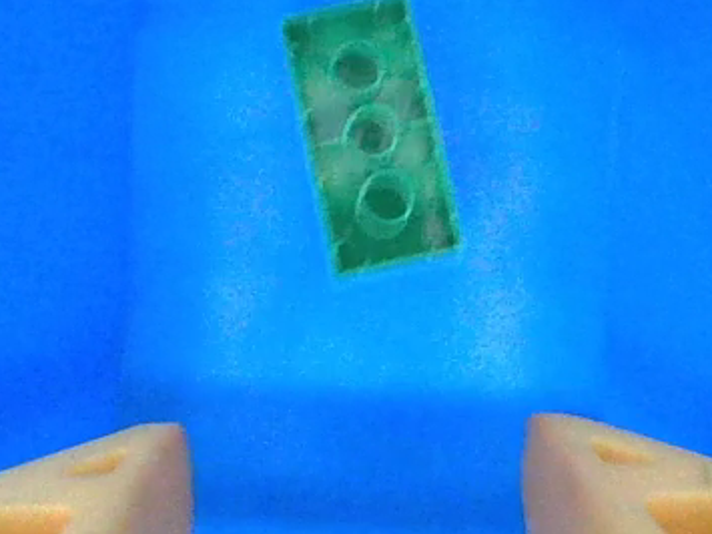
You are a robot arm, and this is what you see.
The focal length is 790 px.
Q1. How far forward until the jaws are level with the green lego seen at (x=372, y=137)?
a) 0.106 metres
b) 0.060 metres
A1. a

